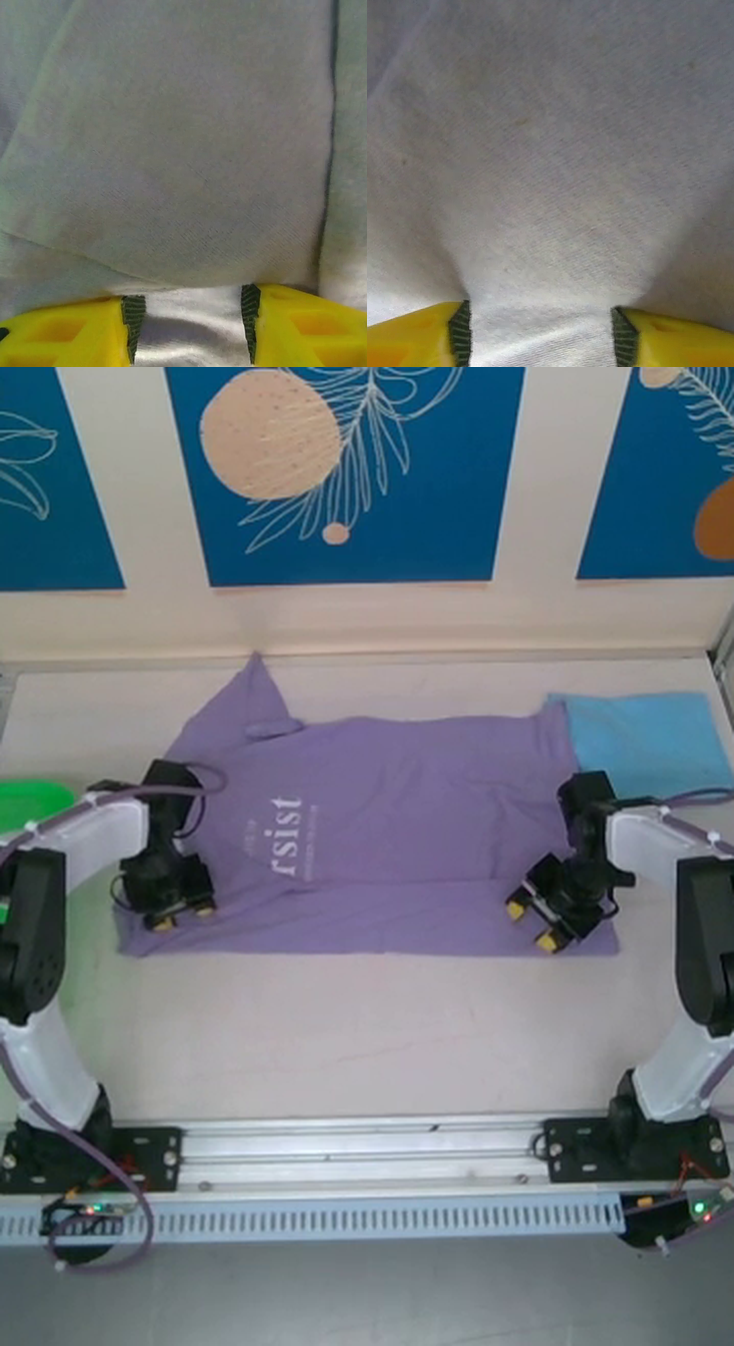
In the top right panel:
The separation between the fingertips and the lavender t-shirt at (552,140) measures 0.049 m.
